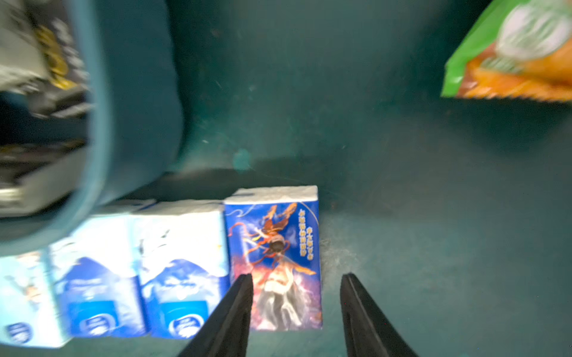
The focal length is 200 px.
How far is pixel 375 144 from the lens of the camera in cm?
12.5

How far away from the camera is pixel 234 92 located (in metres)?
0.120

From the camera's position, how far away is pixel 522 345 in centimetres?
14.4

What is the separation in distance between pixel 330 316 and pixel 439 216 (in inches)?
3.87

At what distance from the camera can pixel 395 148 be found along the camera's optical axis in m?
0.126

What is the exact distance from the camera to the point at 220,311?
0.069 metres

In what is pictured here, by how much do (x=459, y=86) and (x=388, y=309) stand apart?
0.136 metres

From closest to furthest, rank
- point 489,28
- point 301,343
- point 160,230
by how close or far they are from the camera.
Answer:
point 489,28, point 160,230, point 301,343

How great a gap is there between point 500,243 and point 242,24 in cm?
20.8

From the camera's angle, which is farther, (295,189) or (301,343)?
(301,343)

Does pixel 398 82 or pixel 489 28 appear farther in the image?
pixel 398 82

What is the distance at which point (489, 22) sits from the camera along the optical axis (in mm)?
76

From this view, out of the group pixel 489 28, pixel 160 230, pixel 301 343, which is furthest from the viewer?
pixel 301 343

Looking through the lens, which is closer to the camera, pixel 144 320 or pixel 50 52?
pixel 50 52

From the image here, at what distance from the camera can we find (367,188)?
0.129 meters

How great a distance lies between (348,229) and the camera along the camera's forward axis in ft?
0.438

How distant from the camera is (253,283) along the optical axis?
0.349 ft

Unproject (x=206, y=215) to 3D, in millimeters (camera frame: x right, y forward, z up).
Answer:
(-44, 107, -20)

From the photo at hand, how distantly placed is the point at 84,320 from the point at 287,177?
0.141m

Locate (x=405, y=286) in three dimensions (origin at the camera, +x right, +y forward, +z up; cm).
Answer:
(8.1, 13.9, -7.1)

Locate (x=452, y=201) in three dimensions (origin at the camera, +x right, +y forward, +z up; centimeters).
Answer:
(10.6, 12.9, -1.5)

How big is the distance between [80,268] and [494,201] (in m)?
0.252

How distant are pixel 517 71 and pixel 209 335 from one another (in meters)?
0.144
